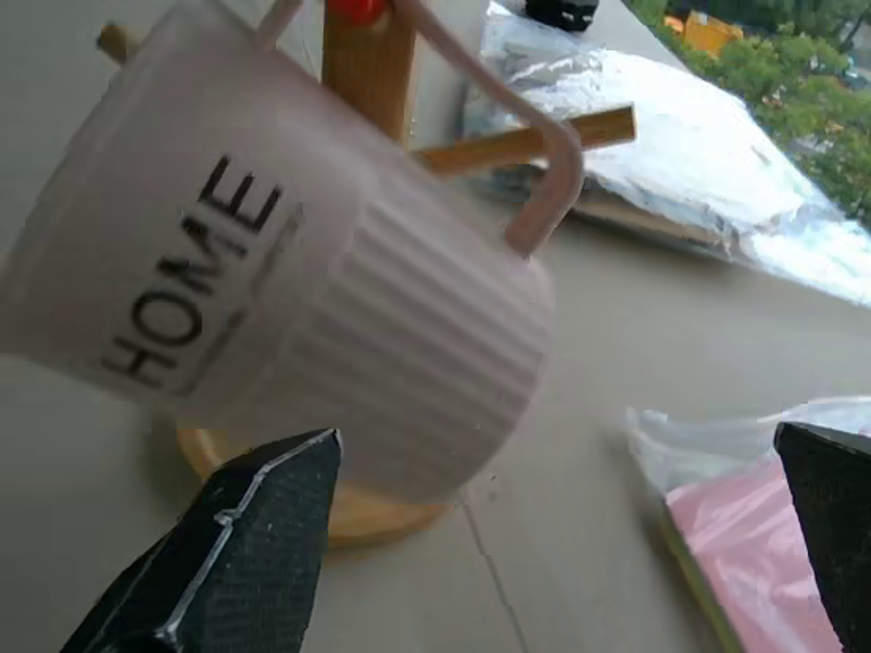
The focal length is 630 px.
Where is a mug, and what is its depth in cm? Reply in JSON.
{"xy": [253, 302], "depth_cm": 12.0}
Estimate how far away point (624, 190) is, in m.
0.368
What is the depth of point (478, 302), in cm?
14.6
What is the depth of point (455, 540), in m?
0.226
